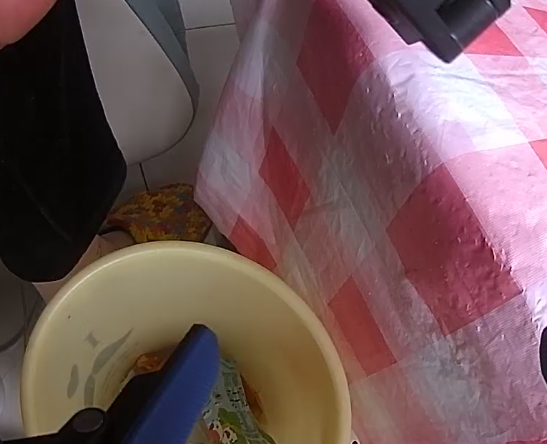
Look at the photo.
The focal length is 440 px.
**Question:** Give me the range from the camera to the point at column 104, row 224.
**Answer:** Measured from the camera, the point at column 104, row 224 is 48.0 cm away.

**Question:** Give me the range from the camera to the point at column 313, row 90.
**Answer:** Measured from the camera, the point at column 313, row 90 is 22.9 cm away.

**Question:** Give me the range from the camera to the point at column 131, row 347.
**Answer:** Measured from the camera, the point at column 131, row 347 is 41.8 cm away.

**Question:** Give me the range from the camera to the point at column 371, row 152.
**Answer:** Measured from the camera, the point at column 371, row 152 is 19.0 cm away.

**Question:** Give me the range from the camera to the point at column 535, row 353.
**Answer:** Measured from the camera, the point at column 535, row 353 is 12.8 cm away.

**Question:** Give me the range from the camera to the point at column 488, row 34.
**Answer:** Measured from the camera, the point at column 488, row 34 is 21.2 cm away.

